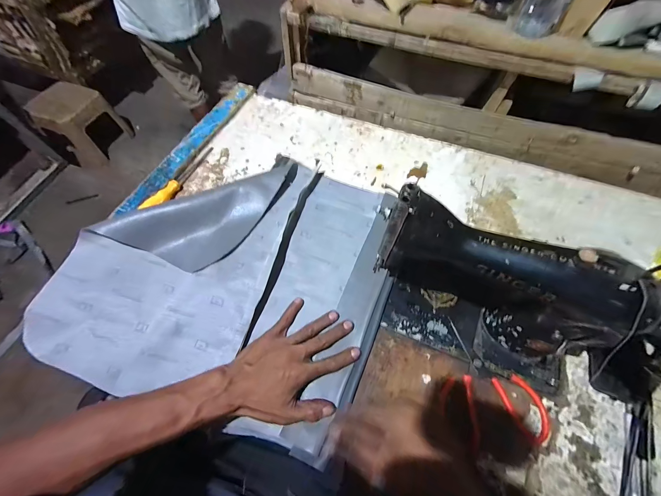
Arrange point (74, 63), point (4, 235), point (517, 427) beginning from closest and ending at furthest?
point (517, 427), point (4, 235), point (74, 63)

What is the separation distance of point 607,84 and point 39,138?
216.0 centimetres

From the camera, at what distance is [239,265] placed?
447mm

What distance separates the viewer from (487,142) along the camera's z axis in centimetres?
66.6

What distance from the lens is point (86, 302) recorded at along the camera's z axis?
16.91 inches

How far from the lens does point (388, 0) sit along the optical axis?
0.532m

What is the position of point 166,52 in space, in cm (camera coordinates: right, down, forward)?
(-69.5, -82.7, 118.9)

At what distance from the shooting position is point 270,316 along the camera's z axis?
0.432 metres

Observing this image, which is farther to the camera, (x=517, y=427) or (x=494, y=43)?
(x=494, y=43)

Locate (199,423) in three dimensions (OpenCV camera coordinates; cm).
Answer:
(-14.9, 19.9, 31.9)

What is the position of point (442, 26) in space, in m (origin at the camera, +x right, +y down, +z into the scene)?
(0.211, -0.417, 0.528)

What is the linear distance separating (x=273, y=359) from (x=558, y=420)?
0.382m

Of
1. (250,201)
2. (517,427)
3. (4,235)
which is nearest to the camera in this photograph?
(517,427)

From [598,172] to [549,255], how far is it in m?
0.565

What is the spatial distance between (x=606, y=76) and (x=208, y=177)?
754mm

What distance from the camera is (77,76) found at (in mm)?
1571

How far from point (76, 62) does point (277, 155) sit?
1774 mm

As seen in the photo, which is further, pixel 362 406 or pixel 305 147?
pixel 305 147

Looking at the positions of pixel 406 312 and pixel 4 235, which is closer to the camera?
pixel 406 312

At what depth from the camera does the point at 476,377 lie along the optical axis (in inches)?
15.41

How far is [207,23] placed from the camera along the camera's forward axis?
113.3 centimetres

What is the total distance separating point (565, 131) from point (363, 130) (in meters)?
0.429

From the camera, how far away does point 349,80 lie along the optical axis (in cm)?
66.8
